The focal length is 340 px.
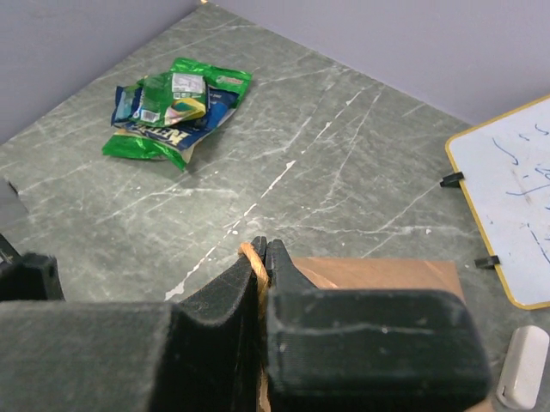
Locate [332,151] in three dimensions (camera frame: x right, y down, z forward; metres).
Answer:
(0.095, -0.097, 0.632)

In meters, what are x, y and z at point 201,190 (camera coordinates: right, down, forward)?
(-0.143, -0.024, 0.604)

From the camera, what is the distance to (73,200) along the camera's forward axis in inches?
23.90

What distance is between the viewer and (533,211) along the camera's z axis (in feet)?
1.593

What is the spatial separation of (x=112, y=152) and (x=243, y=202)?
0.890 ft

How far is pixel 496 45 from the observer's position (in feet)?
1.746

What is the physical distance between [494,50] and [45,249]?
81.0cm

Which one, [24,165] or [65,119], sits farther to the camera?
[65,119]

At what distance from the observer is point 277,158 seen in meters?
0.630

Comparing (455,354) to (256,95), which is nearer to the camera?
(455,354)

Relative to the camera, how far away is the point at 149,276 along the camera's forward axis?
1.743 ft

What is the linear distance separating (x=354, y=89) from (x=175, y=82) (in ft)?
1.183

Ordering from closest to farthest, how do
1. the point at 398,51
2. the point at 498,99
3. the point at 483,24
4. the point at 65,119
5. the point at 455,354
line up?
the point at 455,354, the point at 483,24, the point at 498,99, the point at 398,51, the point at 65,119

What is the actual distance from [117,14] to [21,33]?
202 millimetres

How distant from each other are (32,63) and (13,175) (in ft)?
0.757

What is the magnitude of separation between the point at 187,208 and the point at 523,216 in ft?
1.730

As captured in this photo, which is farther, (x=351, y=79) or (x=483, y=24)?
(x=351, y=79)

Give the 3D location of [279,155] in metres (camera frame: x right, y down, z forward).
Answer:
(-0.003, -0.089, 0.632)

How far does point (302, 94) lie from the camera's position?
70.6 centimetres

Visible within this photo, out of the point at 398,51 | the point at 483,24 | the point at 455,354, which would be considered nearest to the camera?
the point at 455,354

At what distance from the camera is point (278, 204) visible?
58.2 centimetres

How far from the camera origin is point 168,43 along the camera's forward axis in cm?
81.0

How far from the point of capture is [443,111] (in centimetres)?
66.9
